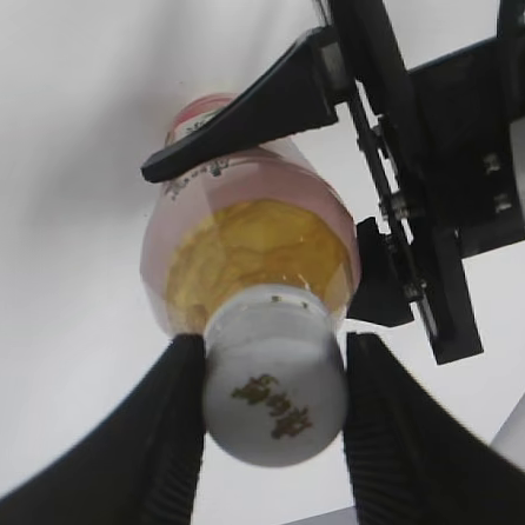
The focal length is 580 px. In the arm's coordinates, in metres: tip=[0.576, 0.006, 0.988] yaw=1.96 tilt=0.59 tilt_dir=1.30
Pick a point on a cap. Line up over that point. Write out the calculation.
Cap: pixel (274, 381)
Spot straight below the gripper: (277, 382)
Error right in the image: about -0.005 m
Error up in the image: about 0.013 m
Image right, in the arm's axes = (cos(yaw), sin(yaw)) = (cos(1.96), sin(1.96)) = (-0.379, 0.925)
Image up, in the arm's axes = (-sin(yaw), cos(yaw)) = (-0.925, -0.379)
Move = error right * image right + error up * image up = -0.005 * (-0.379, 0.925) + 0.013 * (-0.925, -0.379) = (-0.010, -0.010) m
Target = tip + move = (0.576, 0.006) + (-0.010, -0.010) = (0.566, -0.004) m
Length of the move = sqrt((-0.010)^2 + (-0.010)^2) = 0.014 m
Lined up to begin with (within 0.02 m)? 0.014 < 0.02, so yes
